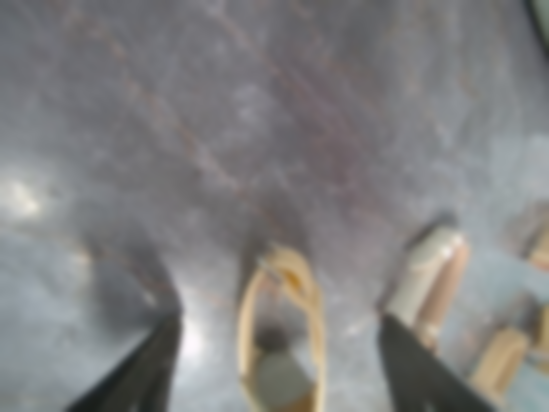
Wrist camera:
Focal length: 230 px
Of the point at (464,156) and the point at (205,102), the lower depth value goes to the point at (205,102).
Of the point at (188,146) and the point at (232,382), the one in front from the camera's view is the point at (188,146).
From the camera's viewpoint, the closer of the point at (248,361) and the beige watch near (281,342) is the point at (248,361).
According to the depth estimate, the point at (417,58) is 0.108 m from the camera.
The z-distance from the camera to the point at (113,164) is 0.077 m.
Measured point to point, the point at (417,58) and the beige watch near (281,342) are 0.160 m apart.
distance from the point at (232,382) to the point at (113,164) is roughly 0.123 m
